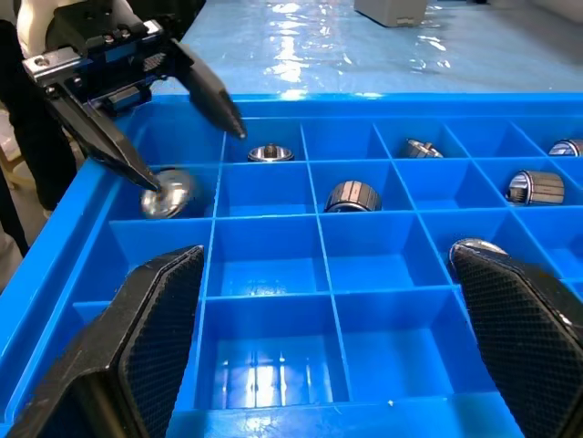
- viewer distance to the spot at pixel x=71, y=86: 7.2 in
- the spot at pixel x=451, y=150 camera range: 9.9 in
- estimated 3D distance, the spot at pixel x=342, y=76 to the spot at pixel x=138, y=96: 11.5 in
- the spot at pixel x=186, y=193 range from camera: 8.0 in
